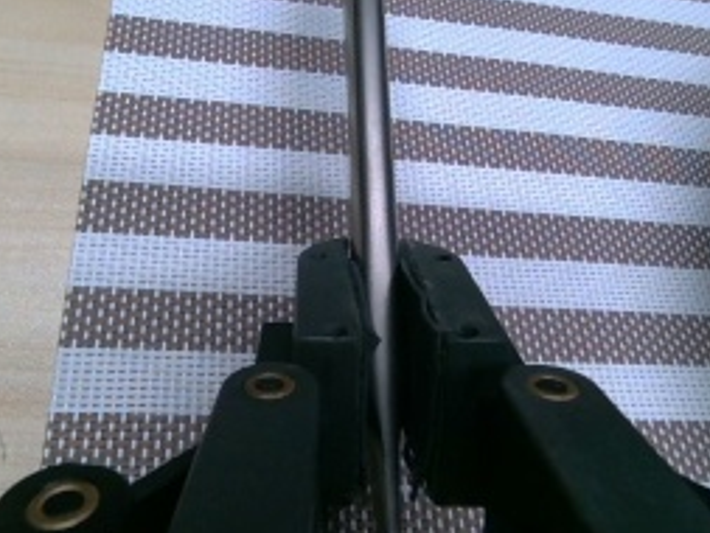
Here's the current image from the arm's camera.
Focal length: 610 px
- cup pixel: not in view
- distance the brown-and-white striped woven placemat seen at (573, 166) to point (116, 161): 10cm
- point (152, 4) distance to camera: 14cm
